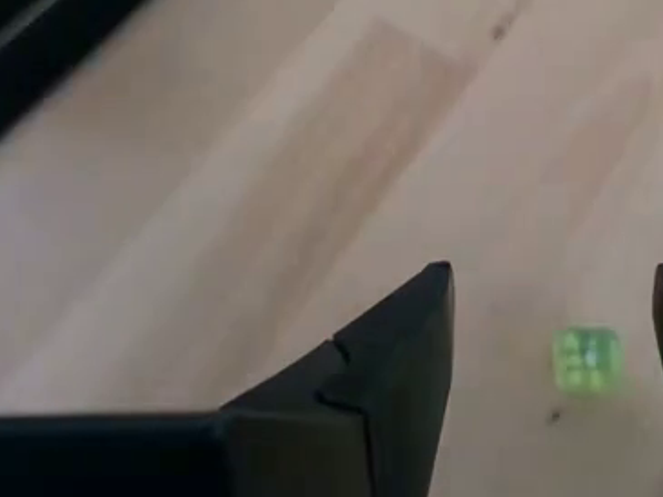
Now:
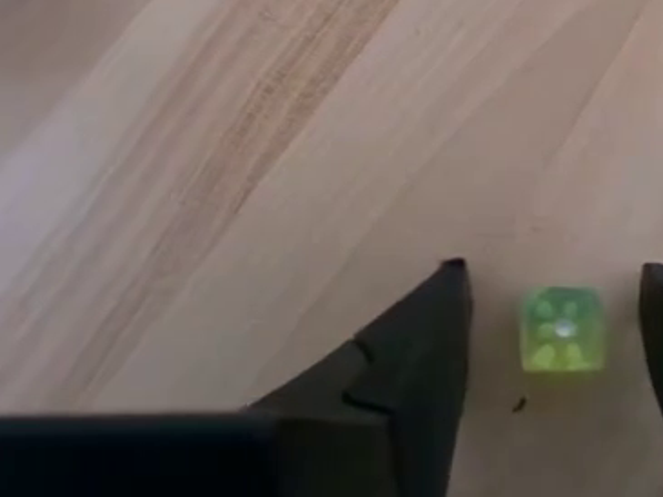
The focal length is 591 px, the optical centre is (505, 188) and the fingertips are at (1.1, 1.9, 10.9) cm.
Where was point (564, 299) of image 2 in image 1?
[588, 335]
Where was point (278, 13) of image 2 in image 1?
[362, 105]
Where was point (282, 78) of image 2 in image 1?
[368, 158]
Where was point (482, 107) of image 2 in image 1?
[524, 184]
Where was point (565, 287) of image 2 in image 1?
[589, 327]
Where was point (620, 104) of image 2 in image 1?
[630, 184]
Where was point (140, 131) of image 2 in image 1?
[259, 198]
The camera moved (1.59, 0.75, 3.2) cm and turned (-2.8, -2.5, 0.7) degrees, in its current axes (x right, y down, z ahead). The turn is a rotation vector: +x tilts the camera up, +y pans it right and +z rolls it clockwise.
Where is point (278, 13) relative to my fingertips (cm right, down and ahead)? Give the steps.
Same point in image 1: (362, 105)
Lens distortion: small
Without the rotation = (362, 105) rotated by (2.8, 2.5, -0.7) degrees = (387, 78)
Disparity in x = 387 - 278 = 109 px
Pixels from centre = 387 - 505 = -118 px
Depth = (focal length × move right - pixels from centre × move ahead) / disparity = (591 × 1.59 - (-118) × 3.2) / 109 = (939.69 - (-377.6)) / 109 = 1317.29 / 109 = 12.1 cm
Right of the camera = (x - centre x) × depth / focal length = (278 - 505) × 12.1 / 591 = -4.6 cm
Down from the camera = (y - centre y) × depth / focal length = (13 - 188) × 12.1 / 591 = -3.6 cm
From the fingertips = (right, down, depth) - fingertips = (-4.6, -3.6, 12.1) - (1.1, 1.9, 10.9) = (-5.7, -5.5, 1.2) cm
Between the fingers? no
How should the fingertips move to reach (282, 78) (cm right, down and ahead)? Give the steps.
Same point in image 1: (368, 158)
Lens distortion: small
Without the rotation = (368, 158) rotated by (2.8, 2.5, -0.7) degrees = (394, 131)
Disparity in x = 394 - 282 = 112 px
Pixels from centre = 394 - 505 = -111 px
Depth = (focal length × move right - pixels from centre × move ahead) / disparity = (591 × 1.59 - (-111) × 3.2) / 112 = (939.69 - (-355.2)) / 112 = 1294.89 / 112 = 11.6 cm
Right of the camera = (x - centre x) × depth / focal length = (282 - 505) × 11.6 / 591 = -4.4 cm
Down from the camera = (y - centre y) × depth / focal length = (78 - 188) × 11.6 / 591 = -2.2 cm
From the fingertips = (right, down, depth) - fingertips = (-4.4, -2.2, 11.6) - (1.1, 1.9, 10.9) = (-5.5, -4.1, 0.7) cm
Between the fingers? no
